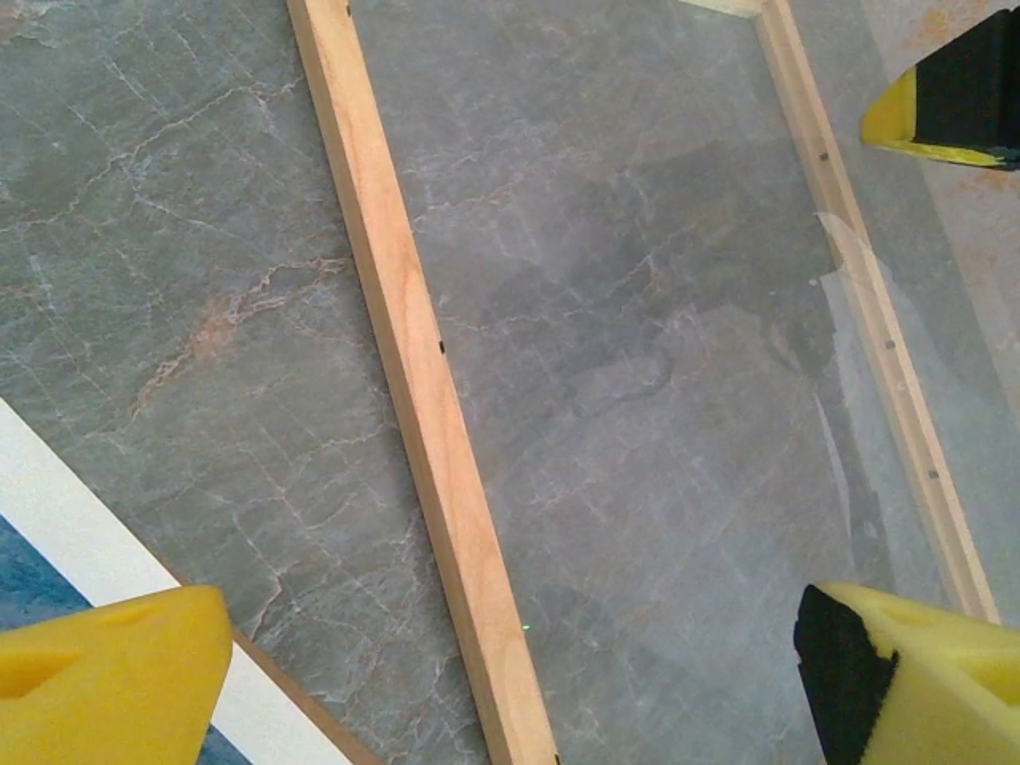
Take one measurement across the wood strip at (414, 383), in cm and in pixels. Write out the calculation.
Physical size: about 2.0 cm
Edge pixels: (390, 391), (450, 374)
Apparent size = sqrt((450 - 390)^2 + (391 - 374)^2) = 62 px
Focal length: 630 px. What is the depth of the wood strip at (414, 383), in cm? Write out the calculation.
Distance from the camera = focal length * physical size / apparent size = 630 * 2.0 / 62 = 20.3 cm
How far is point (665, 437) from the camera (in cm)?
27.5
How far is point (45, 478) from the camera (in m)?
0.152
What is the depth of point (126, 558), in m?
0.157
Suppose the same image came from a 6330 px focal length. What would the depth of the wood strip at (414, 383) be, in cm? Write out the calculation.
Distance from the camera = focal length * physical size / apparent size = 6330 * 2.0 / 62 = 204.2 cm
